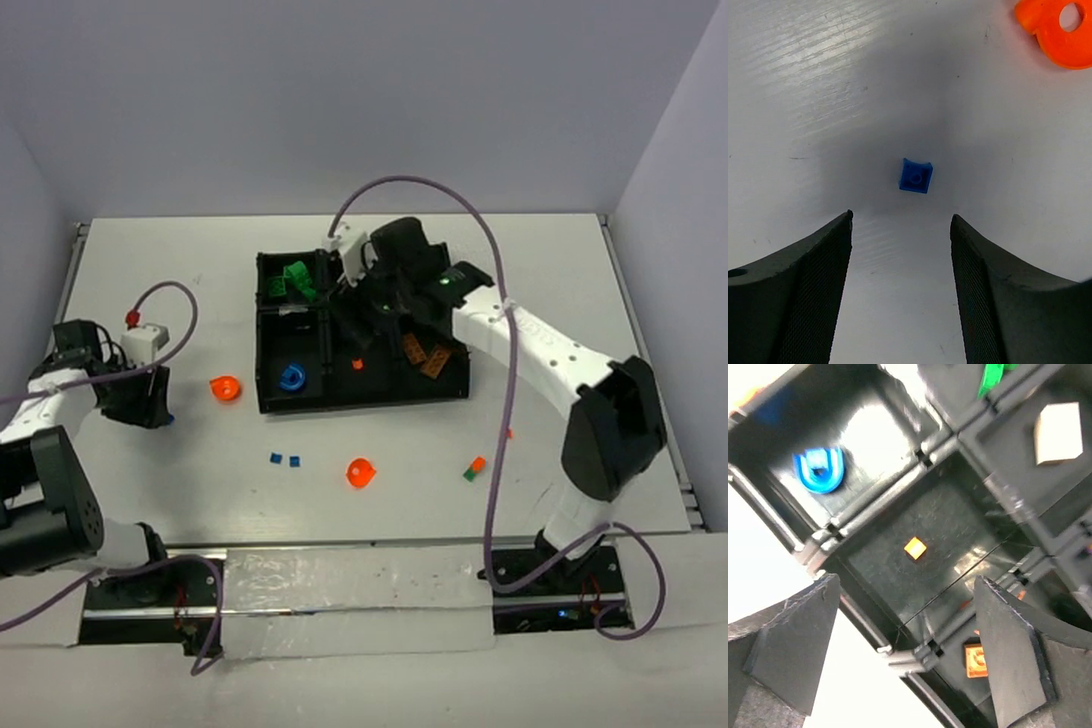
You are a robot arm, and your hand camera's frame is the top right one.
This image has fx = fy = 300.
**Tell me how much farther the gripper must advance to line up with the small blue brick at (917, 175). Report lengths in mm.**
roughly 29 millimetres

